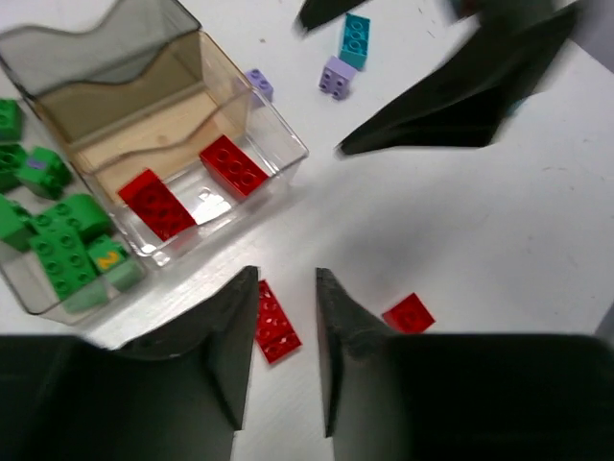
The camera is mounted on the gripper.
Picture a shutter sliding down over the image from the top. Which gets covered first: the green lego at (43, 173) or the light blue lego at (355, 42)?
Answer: the light blue lego
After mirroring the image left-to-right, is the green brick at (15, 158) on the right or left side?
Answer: right
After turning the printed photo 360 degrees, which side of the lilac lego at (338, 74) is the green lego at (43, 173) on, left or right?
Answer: left
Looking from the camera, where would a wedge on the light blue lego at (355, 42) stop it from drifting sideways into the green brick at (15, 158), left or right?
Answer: left
